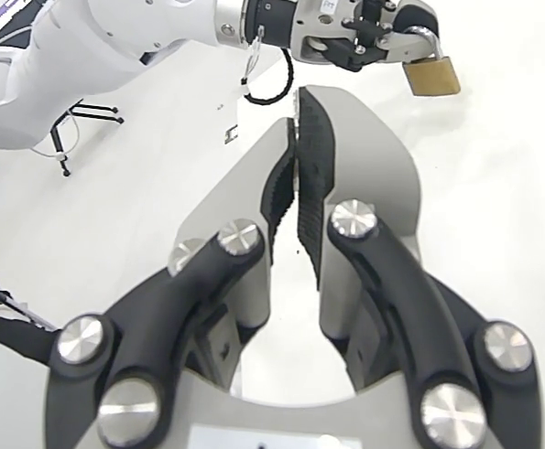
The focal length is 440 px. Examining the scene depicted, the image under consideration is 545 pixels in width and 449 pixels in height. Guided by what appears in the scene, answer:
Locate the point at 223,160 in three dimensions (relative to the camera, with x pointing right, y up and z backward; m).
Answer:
(-0.236, 0.345, -2.329)

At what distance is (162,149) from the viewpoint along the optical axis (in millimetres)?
2896

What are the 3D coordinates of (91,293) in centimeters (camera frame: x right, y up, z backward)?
(-91.8, -35.0, -238.0)

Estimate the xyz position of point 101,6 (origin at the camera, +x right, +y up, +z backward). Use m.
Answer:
(-0.143, 0.181, -0.336)

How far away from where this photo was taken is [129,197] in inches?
109.67

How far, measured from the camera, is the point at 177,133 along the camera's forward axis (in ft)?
9.552

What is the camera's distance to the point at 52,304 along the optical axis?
256.0cm

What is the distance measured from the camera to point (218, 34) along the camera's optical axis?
0.339 metres

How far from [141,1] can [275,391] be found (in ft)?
1.031

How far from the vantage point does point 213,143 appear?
2.510 meters

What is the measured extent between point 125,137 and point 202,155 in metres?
1.263

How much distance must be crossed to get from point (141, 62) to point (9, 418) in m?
0.314

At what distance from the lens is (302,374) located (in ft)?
1.094

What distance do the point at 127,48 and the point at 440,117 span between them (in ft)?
0.948

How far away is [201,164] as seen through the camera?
2.454m

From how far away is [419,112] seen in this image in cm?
39.0
